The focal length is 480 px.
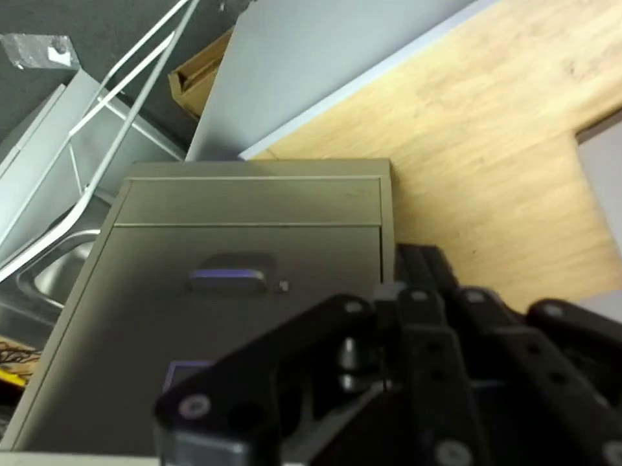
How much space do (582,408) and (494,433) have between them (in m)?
0.015

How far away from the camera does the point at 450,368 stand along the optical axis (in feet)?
0.295

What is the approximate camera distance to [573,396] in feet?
0.267

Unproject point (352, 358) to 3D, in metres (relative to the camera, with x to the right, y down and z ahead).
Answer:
(0.011, 0.032, 0.121)

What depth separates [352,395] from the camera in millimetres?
121

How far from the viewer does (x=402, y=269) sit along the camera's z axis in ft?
0.493

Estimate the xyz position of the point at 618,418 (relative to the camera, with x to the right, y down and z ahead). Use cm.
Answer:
(4.9, 3.0, 7.4)

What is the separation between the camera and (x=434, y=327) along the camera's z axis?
0.104m

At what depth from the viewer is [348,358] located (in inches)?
4.75

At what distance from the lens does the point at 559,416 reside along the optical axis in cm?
7.6

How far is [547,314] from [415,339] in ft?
0.134

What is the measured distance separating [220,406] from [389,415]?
0.101ft

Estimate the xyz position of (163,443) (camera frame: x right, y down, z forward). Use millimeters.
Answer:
(-24, 35, 79)

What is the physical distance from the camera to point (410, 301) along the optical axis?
0.124 meters

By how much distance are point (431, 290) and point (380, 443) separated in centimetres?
5.8

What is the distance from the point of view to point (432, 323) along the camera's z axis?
0.364ft

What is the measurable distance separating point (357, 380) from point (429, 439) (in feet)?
0.176

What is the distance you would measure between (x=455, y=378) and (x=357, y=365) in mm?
39
